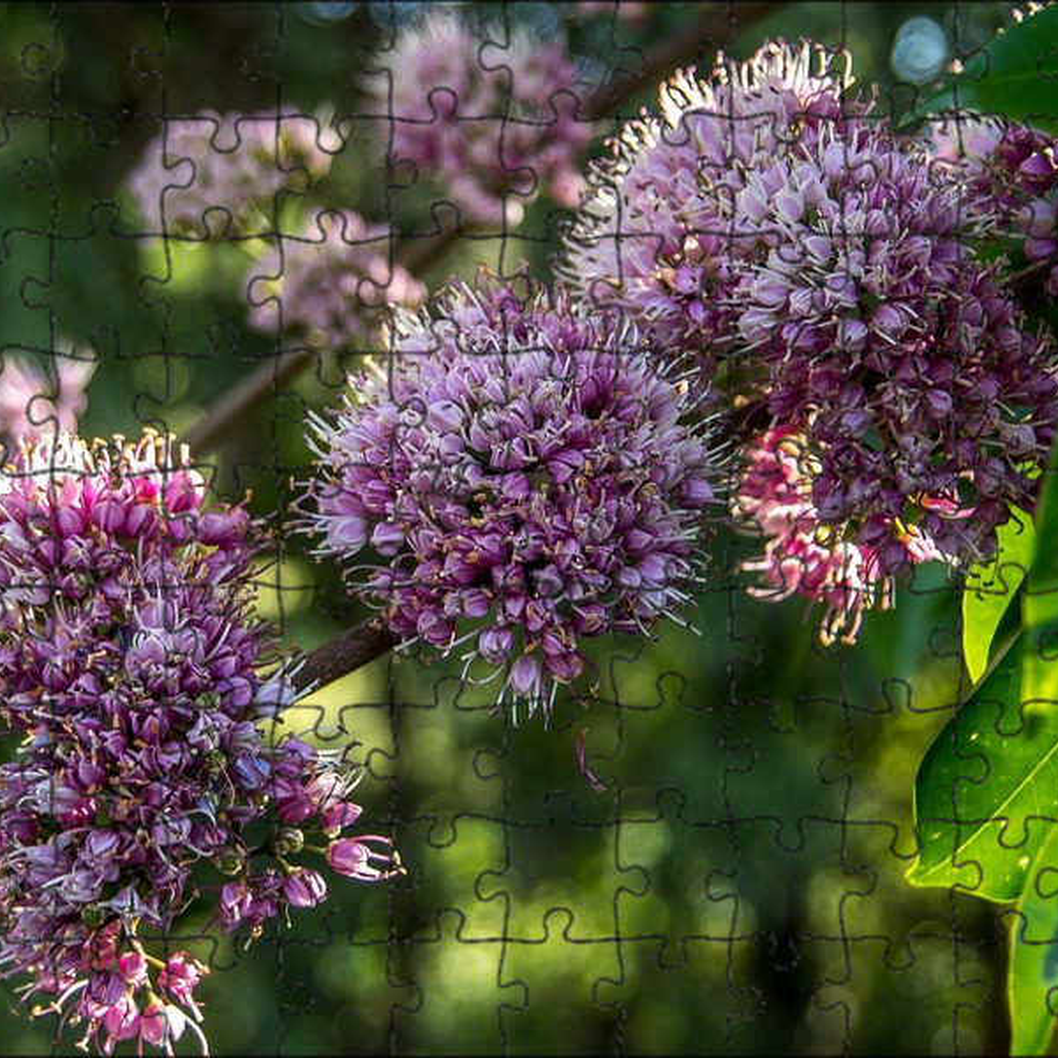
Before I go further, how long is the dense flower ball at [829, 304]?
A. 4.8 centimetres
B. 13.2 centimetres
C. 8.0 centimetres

C. 8.0 centimetres

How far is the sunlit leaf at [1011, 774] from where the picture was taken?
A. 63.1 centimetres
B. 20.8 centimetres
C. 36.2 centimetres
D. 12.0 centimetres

C. 36.2 centimetres

